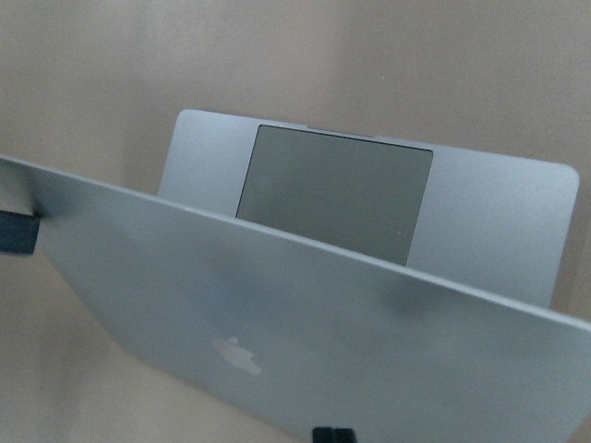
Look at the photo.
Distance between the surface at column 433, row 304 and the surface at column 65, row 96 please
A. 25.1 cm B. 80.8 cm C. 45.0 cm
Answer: C.
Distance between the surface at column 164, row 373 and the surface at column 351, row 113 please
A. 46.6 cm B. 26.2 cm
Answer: B.
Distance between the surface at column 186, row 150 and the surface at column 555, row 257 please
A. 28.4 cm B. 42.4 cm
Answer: A.
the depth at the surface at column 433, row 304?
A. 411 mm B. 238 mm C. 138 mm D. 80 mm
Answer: C.
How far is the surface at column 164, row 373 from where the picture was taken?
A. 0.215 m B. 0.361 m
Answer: B.
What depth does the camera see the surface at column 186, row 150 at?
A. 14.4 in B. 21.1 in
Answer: A.
